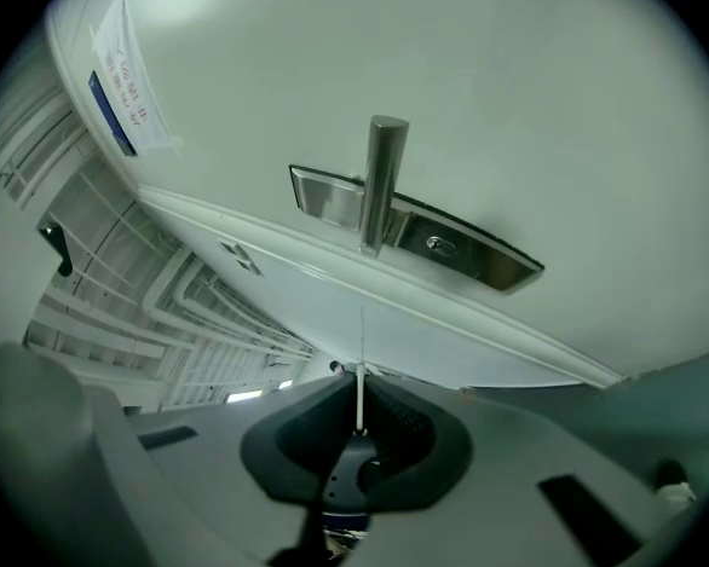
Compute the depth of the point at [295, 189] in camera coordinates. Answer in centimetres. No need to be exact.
22 centimetres

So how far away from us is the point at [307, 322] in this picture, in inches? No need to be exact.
47 inches

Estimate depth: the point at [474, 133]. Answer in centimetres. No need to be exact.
10 centimetres

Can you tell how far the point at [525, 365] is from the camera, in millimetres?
394 millimetres

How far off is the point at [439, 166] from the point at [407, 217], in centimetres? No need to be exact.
6 centimetres

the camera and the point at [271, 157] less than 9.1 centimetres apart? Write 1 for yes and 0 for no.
0

